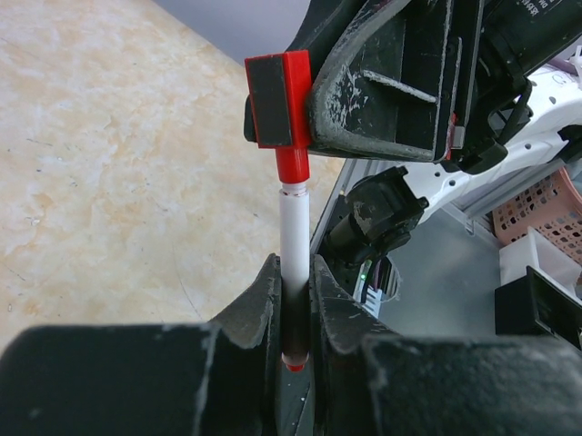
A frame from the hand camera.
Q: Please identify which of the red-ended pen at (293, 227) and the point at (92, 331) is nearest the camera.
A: point at (92, 331)
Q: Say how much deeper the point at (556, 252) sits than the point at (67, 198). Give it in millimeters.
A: 302
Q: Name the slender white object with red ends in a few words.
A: A pen or marker
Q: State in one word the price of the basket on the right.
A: Unknown
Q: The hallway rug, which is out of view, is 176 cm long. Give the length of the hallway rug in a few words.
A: 176 cm
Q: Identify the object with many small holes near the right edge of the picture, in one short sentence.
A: It is a plastic basket.
